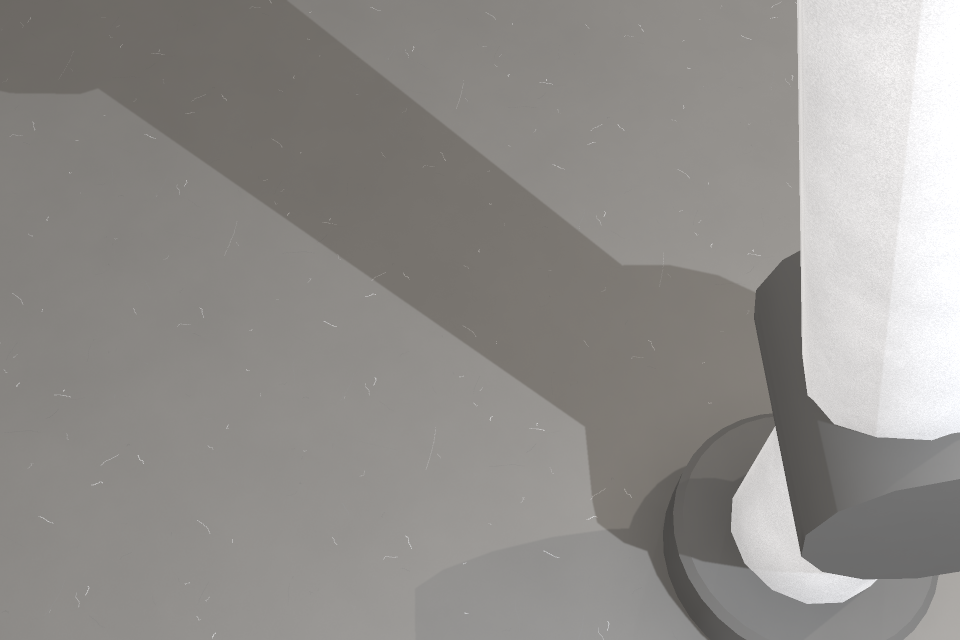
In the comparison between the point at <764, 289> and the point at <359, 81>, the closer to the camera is the point at <764, 289>.
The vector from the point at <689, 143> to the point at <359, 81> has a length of 218mm.
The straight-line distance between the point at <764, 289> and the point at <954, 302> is 154mm.
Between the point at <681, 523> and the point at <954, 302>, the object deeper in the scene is the point at <681, 523>.
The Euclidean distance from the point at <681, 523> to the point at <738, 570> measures 35mm.
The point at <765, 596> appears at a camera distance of 545mm.
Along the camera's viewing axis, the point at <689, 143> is 741mm out.
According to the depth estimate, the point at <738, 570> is 551mm from the camera.
